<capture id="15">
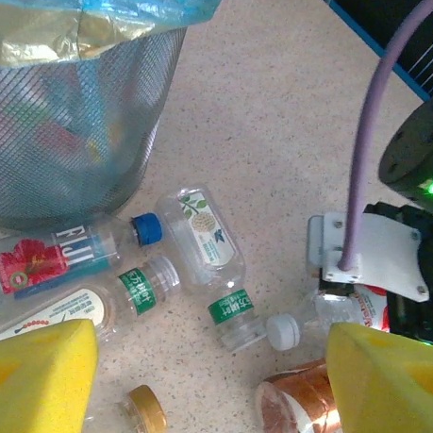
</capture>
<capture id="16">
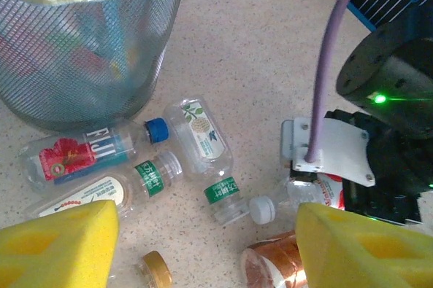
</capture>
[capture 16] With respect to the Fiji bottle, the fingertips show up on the right side of the frame.
